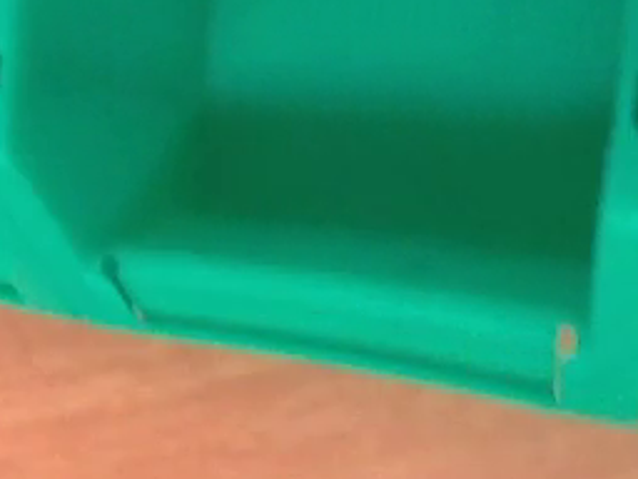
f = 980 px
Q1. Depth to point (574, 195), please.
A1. 8.6 inches

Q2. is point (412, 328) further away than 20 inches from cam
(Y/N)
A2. N

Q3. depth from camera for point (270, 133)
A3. 9.5 inches

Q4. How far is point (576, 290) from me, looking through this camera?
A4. 7.6 inches

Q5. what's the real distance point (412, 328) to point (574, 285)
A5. 1.2 inches

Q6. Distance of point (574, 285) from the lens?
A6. 7.6 inches

